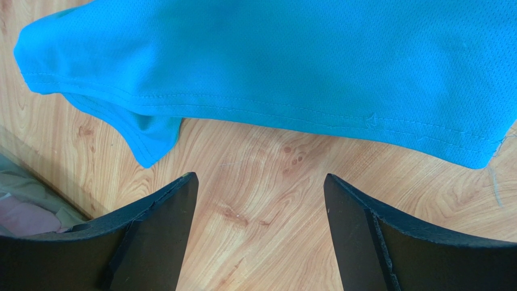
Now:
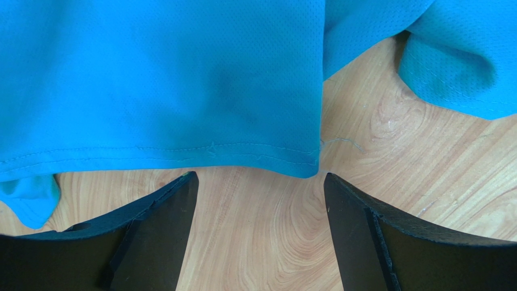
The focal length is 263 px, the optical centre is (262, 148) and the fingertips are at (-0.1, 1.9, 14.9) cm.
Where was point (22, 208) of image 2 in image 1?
[138, 146]
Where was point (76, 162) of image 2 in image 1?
[218, 110]
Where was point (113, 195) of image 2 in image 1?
[230, 150]
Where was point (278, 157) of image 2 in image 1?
[449, 142]
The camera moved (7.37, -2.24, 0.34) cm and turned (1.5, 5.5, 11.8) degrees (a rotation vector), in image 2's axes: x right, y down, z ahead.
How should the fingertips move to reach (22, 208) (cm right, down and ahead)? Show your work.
In image 1: (138, 146)
Lens distortion: small
Without the rotation = (138, 146) rotated by (-1.5, -5.5, -11.8) degrees = (109, 182)
Disparity in x = 109 - 22 = 87 px
Pixels from centre = 109 - 262 = -153 px
Depth = (focal length * move right - pixels from centre * move ahead) / disparity = (263 * 7.37 - (-153) * 0.34) / 87 = (1938.31 - (-52.02)) / 87 = 1990.33 / 87 = 22.9 cm
Right of the camera: about -21.2 cm
Down from the camera: about 5.3 cm
Offset = (right, down, depth) - fingertips = (-21.2, 5.3, 22.9) - (-0.1, 1.9, 14.9) = (-21.1, 3.4, 8.0) cm
Would closing now pinch that exact spot? no
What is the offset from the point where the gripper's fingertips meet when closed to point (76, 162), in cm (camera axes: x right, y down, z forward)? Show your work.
In image 1: (218, 110)
Lens distortion: small
Without the rotation = (218, 110) rotated by (-1.5, -5.5, -11.8) degrees = (186, 129)
Disparity in x = 186 - 76 = 110 px
Pixels from centre = 186 - 262 = -76 px
Depth = (focal length * move right - pixels from centre * move ahead) / disparity = (263 * 7.37 - (-76) * 0.34) / 110 = (1938.31 - (-25.84)) / 110 = 1964.15 / 110 = 17.9 cm
Right of the camera = (x - centre x) * depth / focal length = (76 - 262) * 17.9 / 263 = -12.7 cm
Down from the camera = (y - centre y) * depth / focal length = (162 - 148) * 17.9 / 263 = 1.0 cm
Offset = (right, down, depth) - fingertips = (-12.7, 1.0, 17.9) - (-0.1, 1.9, 14.9) = (-12.6, -0.9, 3.0) cm
Would closing now pinch that exact spot? no
